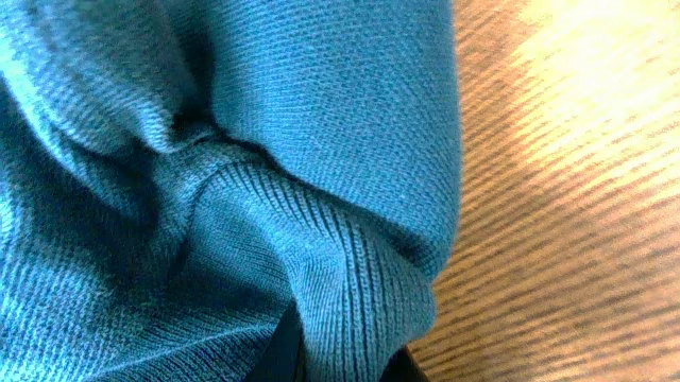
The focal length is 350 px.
[request] The surface at [109, 330] — depth in m? A rough figure will do.
[reply] 0.09 metres
[request] Is the surface at [374, 350] further away from the camera than the surface at [210, 169]? Write 1 for yes and 0 for no.
[reply] 0
[request] What's the distance to the surface at [177, 38] from the camera position in m? A rough figure will do.
[reply] 0.09 metres
[request] How far does the camera sit from the surface at [612, 196] in m? A rough figure will do.
[reply] 0.07 metres
[request] What depth does the camera see the surface at [520, 255] at in m? A rough figure will do.
[reply] 0.08 metres
